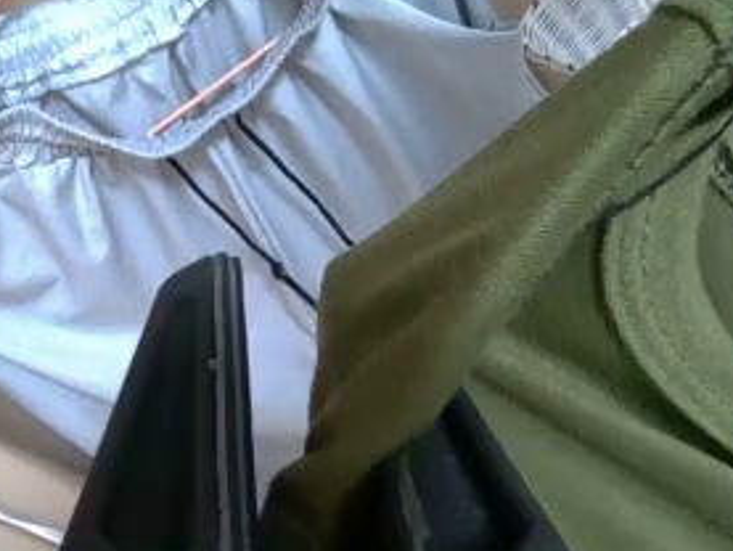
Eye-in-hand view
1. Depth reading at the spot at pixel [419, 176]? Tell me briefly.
The camera is 65.3 centimetres from the spot at pixel [419, 176].
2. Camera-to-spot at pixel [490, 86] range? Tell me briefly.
That's 59.8 centimetres.
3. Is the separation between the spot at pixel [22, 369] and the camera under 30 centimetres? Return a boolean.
False
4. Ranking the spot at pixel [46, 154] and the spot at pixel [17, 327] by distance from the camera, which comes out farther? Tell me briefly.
I think the spot at pixel [17, 327].
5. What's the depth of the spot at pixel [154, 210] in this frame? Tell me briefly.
I'd estimate 60.2 centimetres.
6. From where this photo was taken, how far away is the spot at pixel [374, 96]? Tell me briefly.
That's 59.0 centimetres.
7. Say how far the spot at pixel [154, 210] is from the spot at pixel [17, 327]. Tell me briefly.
About 14.9 centimetres.
